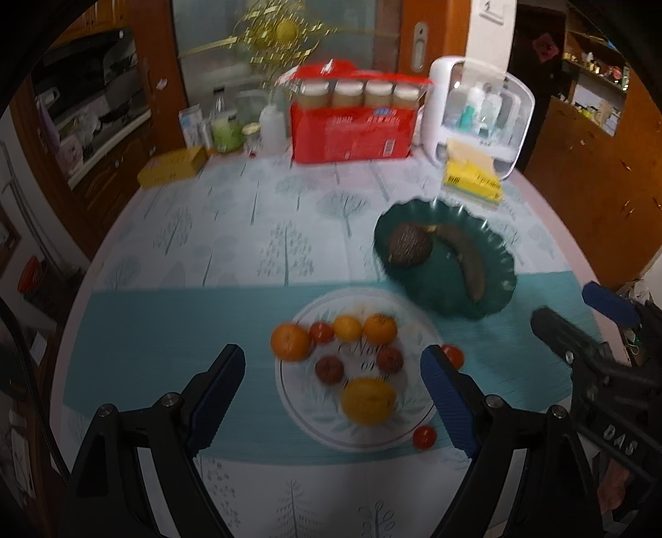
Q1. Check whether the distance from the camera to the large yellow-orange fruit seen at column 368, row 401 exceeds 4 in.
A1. yes

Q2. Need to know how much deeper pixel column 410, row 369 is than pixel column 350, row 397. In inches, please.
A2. 2.2 in

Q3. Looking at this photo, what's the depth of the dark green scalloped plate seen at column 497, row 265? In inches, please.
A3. 13.6 in

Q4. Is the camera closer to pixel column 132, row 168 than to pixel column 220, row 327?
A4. no

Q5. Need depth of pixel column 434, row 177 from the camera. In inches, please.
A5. 20.3 in

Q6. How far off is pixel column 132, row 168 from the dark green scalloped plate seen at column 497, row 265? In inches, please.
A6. 75.5 in

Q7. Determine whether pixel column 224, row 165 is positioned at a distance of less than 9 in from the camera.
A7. no

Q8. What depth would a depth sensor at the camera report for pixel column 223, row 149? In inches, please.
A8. 21.8 in

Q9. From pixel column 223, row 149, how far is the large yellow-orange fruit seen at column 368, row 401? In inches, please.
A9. 25.4 in

